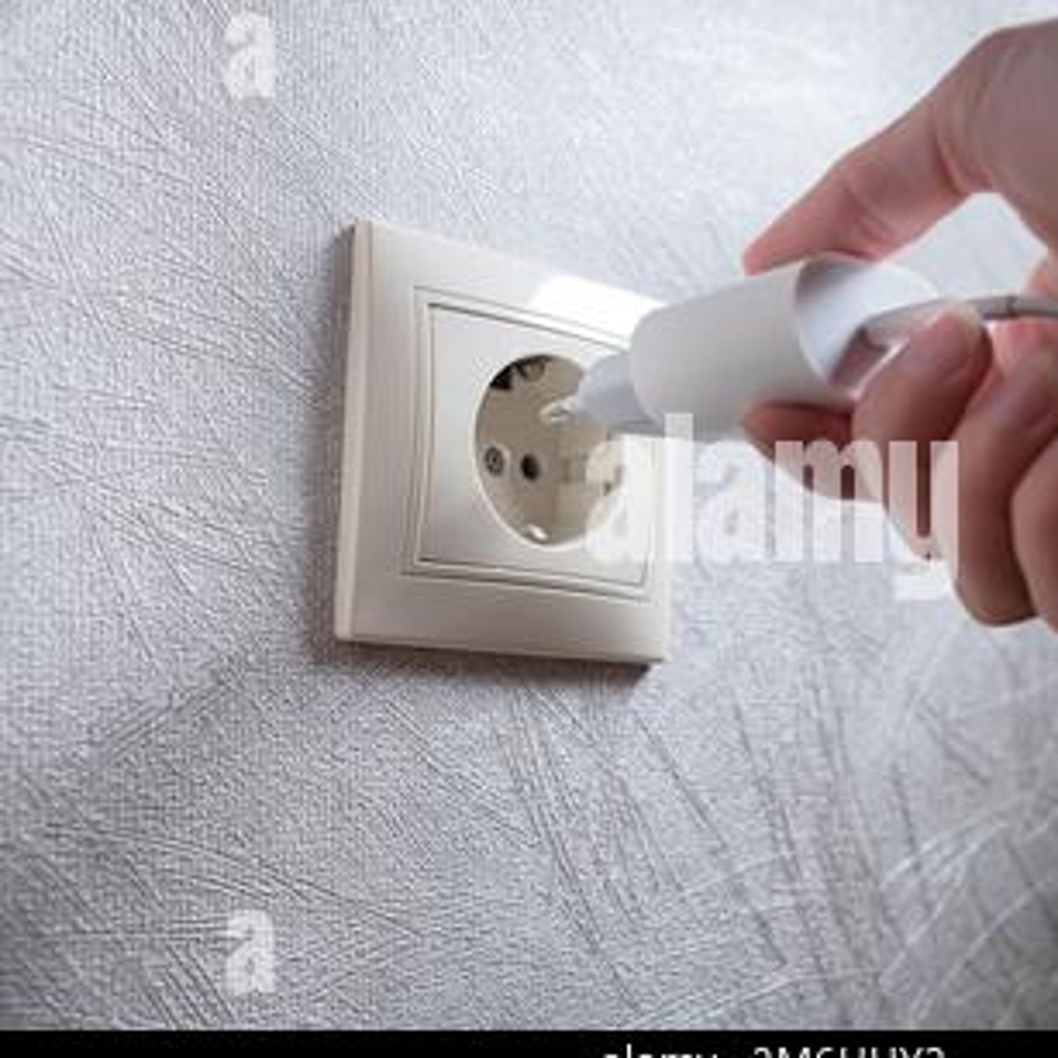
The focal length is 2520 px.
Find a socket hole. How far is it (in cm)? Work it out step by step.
Location: (542, 453)
Endpoints: (515, 360), (570, 539)
Size in pixels = √((570 - 515)² + (539 - 360)²) = 187 px
Real size ≈ 3.9 cm
Distance from the camera = focal length × real size / size in pixels = 2520 × 3.9 / 187 = 52.6 cm
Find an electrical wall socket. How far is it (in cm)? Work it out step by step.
Location: (491, 463)
Endpoints: (415, 232), (549, 653)
Size in pixels = √((549 - 415)² + (653 - 232)²) = 442 px
Real size ≈ 8.9 cm
Distance from the camera = focal length × real size / size in pixels = 2520 × 8.9 / 442 = 50.7 cm
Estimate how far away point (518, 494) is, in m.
0.523
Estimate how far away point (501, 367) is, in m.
0.514
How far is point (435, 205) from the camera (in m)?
0.519
